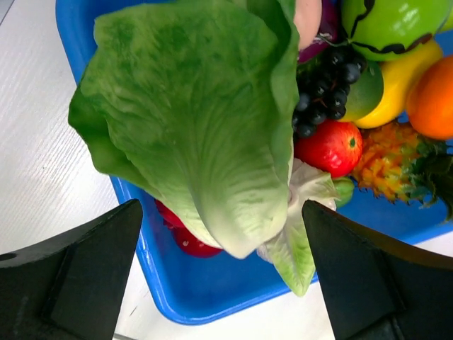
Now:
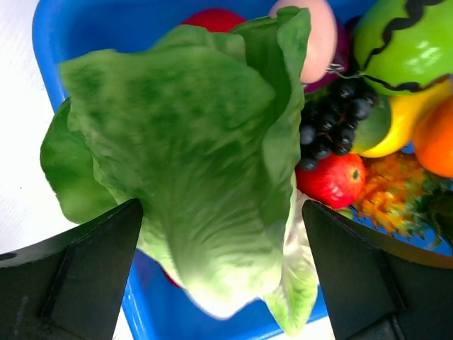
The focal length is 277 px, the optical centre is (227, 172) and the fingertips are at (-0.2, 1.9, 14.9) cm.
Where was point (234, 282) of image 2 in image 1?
[248, 220]
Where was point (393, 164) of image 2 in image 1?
[389, 133]
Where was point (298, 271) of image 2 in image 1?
[300, 230]
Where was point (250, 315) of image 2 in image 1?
[257, 275]
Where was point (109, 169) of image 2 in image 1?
[124, 130]
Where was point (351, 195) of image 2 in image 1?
[349, 162]
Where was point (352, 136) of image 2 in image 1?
[345, 99]
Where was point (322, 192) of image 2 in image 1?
[321, 160]
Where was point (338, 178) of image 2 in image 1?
[336, 146]
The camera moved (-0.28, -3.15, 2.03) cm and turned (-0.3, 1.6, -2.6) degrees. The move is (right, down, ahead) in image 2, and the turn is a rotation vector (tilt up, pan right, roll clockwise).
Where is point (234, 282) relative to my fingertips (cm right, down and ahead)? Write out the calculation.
Match in image 1: (248, 220)
Lens distortion: small
Without the rotation = (248, 220) rotated by (0.3, -1.6, 2.6) degrees = (238, 219)
Parallax in y = 219 - 282 = -63 px
Pixels from centre = 219 - 172 = 47 px
Depth = (focal length * move down - pixels from centre * move ahead) / parallax = (277 * (-3.15) - 47 * 2.03) / (-63) = (-872.55 - 95.41) / (-63) = -967.96 / (-63) = 15.4 cm
Right of the camera = (x - centre x) * depth / focal length = (234 - 227) * 15.4 / 277 = 0.4 cm
Down from the camera = (y - centre y) * depth / focal length = (282 - 172) * 15.4 / 277 = 6.1 cm
Offset = (right, down, depth) - fingertips = (0.4, 6.1, 15.4) - (-0.2, 1.9, 14.9) = (0.6, 4.2, 0.5) cm
Is that point where the fingertips would close? no
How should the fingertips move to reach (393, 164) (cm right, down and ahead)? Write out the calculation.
Match in image 1: (389, 133)
Lens distortion: small
Without the rotation = (389, 133) rotated by (0.3, -1.6, 2.6) degrees = (380, 139)
Parallax in y = 139 - 164 = -25 px
Pixels from centre = 139 - 172 = -33 px
Depth = (focal length * move down - pixels from centre * move ahead) / parallax = (277 * (-3.15) - (-33) * 2.03) / (-25) = (-872.55 - (-66.99)) / (-25) = -805.56 / (-25) = 32.2 cm
Right of the camera ≈ 19.5 cm
Down from the camera ≈ -0.9 cm
Offset = (right, down, depth) - fingertips = (19.5, -0.9, 32.2) - (-0.2, 1.9, 14.9) = (19.7, -2.8, 17.3) cm
Is that point where the fingertips would close? no
